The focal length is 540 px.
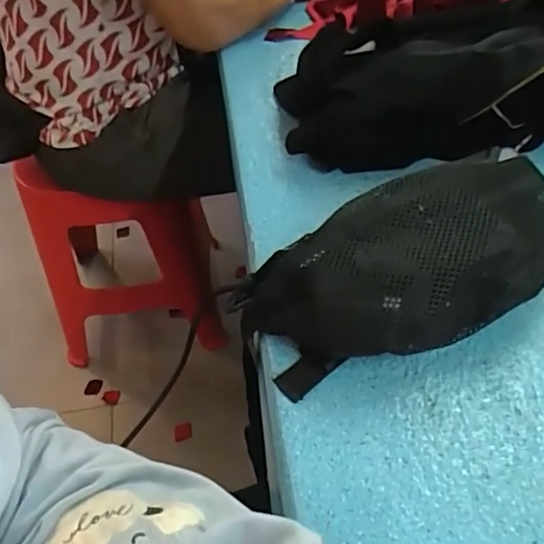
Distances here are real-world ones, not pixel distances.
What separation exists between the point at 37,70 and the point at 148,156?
168 millimetres

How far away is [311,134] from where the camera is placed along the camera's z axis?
52.3 centimetres

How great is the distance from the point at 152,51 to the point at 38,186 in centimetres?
30.5

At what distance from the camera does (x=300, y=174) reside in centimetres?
55.3

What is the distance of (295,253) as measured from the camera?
396 mm

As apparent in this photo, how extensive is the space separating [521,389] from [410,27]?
0.37 meters

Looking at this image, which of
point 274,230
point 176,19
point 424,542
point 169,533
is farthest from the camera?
point 176,19

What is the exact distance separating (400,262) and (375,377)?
9.3cm

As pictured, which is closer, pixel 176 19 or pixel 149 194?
pixel 176 19

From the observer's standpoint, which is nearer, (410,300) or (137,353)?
(410,300)

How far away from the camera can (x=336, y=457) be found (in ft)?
1.19

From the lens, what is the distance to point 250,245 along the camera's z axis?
0.50 meters

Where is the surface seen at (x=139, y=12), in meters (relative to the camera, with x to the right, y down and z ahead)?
(-0.161, -0.315, 0.689)

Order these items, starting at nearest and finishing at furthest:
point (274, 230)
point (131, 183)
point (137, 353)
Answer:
point (274, 230), point (131, 183), point (137, 353)

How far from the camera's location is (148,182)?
0.81 metres

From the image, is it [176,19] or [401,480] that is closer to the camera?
[401,480]

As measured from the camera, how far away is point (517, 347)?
1.353 ft

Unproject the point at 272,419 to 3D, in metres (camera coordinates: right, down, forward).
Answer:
(0.001, 0.107, 0.389)

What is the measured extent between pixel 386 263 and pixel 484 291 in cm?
6.9

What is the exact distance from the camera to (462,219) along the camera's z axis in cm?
37.6

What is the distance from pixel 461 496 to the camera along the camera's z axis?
34.4 cm

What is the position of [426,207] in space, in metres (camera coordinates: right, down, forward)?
(0.109, -0.045, 0.386)

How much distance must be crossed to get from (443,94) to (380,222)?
0.606 ft
